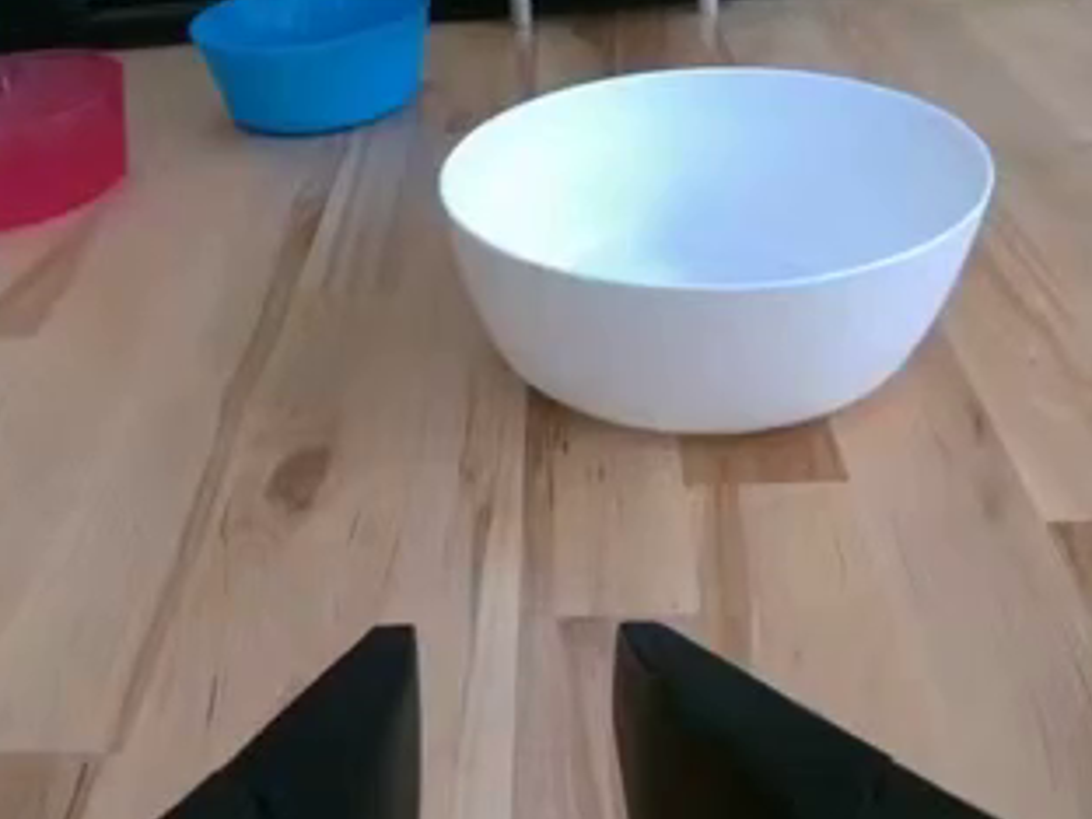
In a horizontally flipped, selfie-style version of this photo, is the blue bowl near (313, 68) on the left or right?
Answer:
right
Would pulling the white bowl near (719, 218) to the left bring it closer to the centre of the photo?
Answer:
yes
